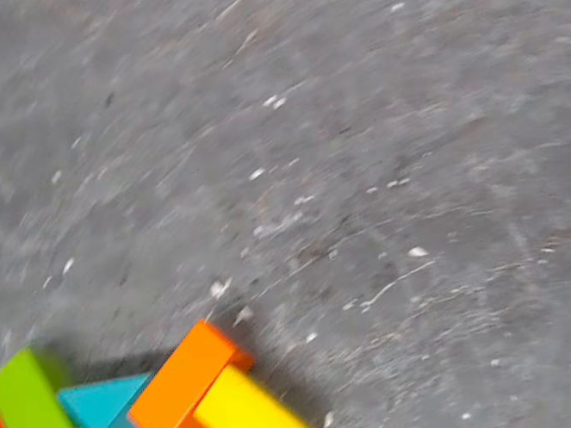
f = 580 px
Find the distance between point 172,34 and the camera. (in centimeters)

48.2 cm from the camera.

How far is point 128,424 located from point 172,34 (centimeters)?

That's roughly 27.5 cm.

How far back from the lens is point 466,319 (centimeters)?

Roughly 31.1 cm.

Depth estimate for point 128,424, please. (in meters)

I'd say 0.345 m.

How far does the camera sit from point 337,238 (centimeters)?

Somewhere near 36.1 cm.

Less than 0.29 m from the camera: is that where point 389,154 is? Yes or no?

no

